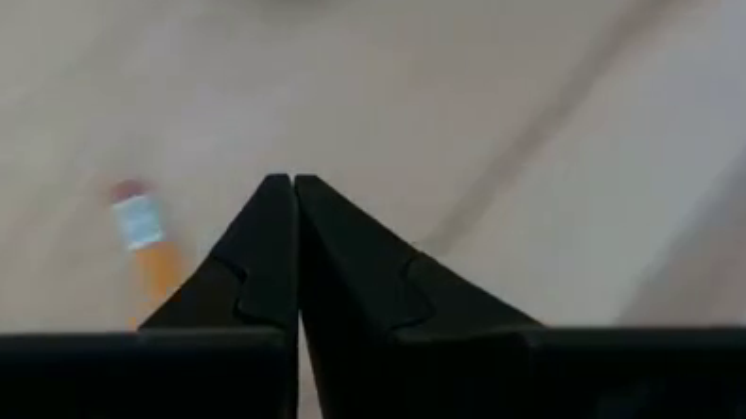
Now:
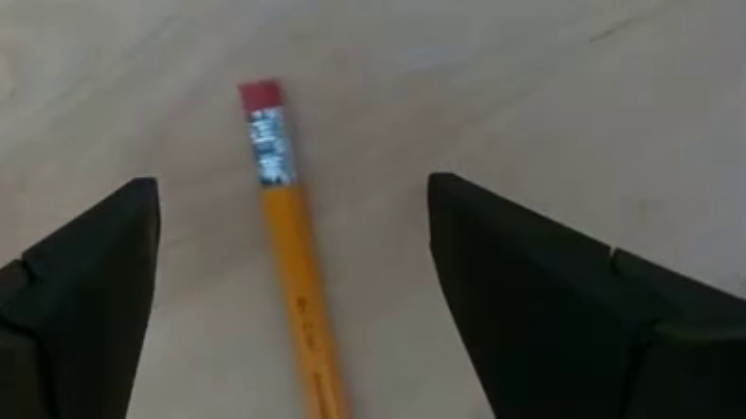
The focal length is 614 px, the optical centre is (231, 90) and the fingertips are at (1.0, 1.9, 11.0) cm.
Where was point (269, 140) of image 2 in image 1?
[142, 216]
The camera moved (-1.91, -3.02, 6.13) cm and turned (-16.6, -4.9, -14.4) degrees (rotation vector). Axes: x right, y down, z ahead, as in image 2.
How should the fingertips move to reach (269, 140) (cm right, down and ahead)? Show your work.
Match in image 1: (142, 216)
Lens distortion: small
With the camera's turn undone = (142, 216) rotated by (16.6, 4.9, 14.4) degrees = (190, 19)
Parallax in y = 19 - 140 = -121 px
Pixels from centre = 19 - 90 = -71 px
Depth = (focal length * move down - pixels from centre * move ahead) / parallax = (614 * (-3.02) - (-71) * 6.13) / (-121) = (-1854.28 - (-435.23)) / (-121) = -1419.05 / (-121) = 11.7 cm
Right of the camera = (x - centre x) * depth / focal length = (269 - 231) * 11.7 / 614 = 0.7 cm
Down from the camera = (y - centre y) * depth / focal length = (140 - 90) * 11.7 / 614 = 1.0 cm
Offset = (right, down, depth) - fingertips = (0.7, 1.0, 11.7) - (1.0, 1.9, 11.0) = (-0.3, -0.9, 0.7) cm
Would the fingertips close on that exact spot? maybe
